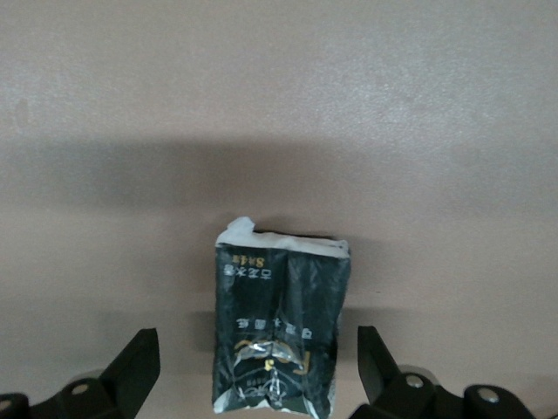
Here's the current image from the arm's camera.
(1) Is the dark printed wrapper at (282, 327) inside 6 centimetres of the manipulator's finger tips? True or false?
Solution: true
